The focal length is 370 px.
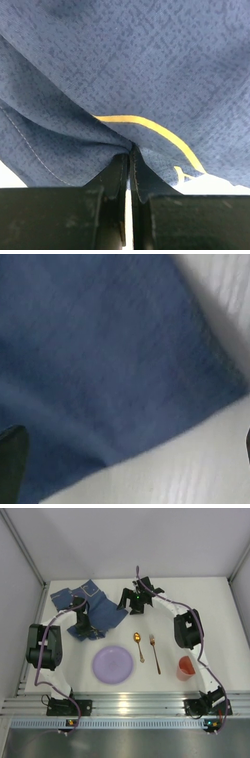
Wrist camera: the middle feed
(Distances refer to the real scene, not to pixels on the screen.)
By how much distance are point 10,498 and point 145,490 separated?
3.72 inches

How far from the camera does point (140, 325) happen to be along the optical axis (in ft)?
0.55

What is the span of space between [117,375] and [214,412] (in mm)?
56

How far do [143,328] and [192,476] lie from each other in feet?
0.25

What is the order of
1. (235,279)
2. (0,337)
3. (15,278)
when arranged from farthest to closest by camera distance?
(0,337) > (15,278) > (235,279)

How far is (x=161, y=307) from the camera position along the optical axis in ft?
0.52

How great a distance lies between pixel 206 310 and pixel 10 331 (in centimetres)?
14.1

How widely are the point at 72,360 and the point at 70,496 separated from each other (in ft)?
0.40

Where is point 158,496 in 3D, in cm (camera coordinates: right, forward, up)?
(1.8, 20.2, -6.5)

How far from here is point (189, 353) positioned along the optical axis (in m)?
0.15

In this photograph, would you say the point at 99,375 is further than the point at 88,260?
Yes

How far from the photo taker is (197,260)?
13.9 cm

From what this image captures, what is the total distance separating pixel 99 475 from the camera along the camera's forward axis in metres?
0.24

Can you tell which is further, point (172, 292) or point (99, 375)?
point (99, 375)

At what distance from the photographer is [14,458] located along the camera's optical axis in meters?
0.14

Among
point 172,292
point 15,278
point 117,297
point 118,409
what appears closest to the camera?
point 172,292

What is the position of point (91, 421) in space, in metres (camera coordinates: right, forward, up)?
(-0.019, 0.214, -0.024)

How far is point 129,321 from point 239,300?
57 mm

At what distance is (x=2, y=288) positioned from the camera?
9.07 inches

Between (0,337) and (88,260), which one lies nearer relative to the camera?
(88,260)

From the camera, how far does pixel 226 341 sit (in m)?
0.14

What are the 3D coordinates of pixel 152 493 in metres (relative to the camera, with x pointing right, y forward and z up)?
(0.015, 0.204, -0.063)

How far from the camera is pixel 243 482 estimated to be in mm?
157
